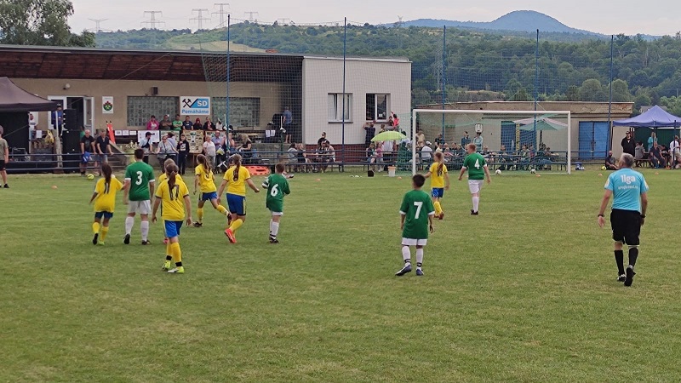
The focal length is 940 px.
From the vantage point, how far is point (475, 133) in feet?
134

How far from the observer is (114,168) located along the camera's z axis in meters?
36.0

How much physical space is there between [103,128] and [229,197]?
76.0 feet

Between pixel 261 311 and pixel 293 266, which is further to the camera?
pixel 293 266

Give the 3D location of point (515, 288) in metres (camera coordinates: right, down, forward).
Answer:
(2.36, 1.30, 12.69)

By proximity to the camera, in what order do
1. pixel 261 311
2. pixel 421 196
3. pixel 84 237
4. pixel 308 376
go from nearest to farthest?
pixel 308 376, pixel 261 311, pixel 421 196, pixel 84 237

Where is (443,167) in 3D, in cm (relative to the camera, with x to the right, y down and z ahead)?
(229, -54, 2100)

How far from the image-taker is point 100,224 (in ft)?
56.4

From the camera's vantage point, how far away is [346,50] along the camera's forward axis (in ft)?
137

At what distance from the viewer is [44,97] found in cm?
3812

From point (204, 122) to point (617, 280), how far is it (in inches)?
1101

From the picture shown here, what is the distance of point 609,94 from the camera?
43.8 m

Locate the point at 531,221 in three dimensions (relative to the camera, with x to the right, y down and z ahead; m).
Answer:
(4.23, 0.67, 20.84)

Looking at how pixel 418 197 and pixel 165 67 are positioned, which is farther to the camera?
pixel 165 67

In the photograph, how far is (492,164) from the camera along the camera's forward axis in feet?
127

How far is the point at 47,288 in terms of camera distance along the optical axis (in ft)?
41.0

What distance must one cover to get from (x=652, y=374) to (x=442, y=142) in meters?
31.2

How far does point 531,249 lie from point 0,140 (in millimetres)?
19411

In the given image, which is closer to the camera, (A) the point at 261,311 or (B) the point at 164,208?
(A) the point at 261,311

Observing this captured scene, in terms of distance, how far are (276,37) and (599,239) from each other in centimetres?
2966

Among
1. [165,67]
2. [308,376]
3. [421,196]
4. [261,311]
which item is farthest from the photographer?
[165,67]

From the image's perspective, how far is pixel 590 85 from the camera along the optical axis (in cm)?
4784

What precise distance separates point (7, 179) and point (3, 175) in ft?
12.0
